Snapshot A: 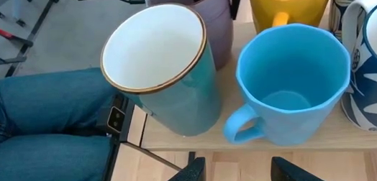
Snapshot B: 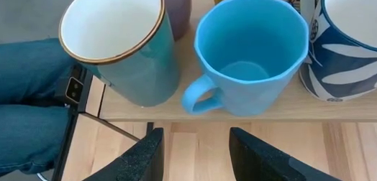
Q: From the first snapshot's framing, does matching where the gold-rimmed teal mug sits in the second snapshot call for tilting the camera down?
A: Yes.
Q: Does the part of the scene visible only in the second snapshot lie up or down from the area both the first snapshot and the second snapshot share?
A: Down.
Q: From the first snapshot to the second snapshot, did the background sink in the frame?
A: No.
